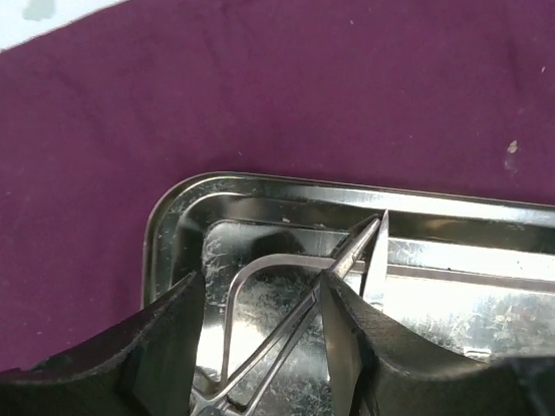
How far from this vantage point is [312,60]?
0.539 feet

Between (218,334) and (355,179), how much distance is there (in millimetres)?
94

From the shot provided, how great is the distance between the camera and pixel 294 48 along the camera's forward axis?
16.4 cm

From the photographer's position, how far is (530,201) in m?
0.16

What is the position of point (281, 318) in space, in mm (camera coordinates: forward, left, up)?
(176, -2, -50)

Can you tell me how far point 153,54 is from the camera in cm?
16.9

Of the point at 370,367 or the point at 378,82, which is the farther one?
the point at 378,82

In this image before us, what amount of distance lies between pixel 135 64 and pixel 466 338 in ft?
0.62

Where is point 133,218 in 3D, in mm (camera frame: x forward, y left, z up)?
(177, 65, -5)

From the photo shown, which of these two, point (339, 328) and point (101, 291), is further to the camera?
point (101, 291)

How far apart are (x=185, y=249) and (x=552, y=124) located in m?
0.17

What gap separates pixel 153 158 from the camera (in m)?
0.17

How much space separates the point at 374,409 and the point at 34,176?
0.18m

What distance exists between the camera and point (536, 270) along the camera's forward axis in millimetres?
166

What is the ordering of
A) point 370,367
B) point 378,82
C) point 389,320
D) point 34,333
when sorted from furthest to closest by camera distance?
point 34,333 → point 378,82 → point 389,320 → point 370,367

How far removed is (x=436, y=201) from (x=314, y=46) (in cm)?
8.3

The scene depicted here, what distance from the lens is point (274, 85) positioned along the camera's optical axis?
16.7 cm

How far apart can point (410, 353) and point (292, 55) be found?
0.429 feet

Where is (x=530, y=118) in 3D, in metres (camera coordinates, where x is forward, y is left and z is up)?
(0.160, -0.106, 0.037)

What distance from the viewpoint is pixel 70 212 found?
0.588 ft

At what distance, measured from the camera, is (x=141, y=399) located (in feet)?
0.25

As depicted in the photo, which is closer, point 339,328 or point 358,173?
point 339,328

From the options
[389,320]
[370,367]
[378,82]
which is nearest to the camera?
[370,367]
